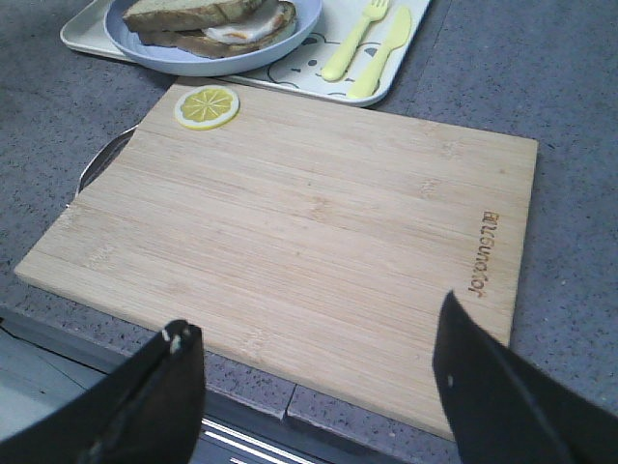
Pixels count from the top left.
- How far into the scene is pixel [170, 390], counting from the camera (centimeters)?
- 9.4 centimeters
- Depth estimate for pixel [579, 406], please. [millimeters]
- 73 millimeters
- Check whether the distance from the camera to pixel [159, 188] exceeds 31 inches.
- no
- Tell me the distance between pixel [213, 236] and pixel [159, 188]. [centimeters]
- 6.8 centimeters
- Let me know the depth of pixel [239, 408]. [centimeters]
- 29.8 centimeters
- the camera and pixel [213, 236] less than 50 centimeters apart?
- yes
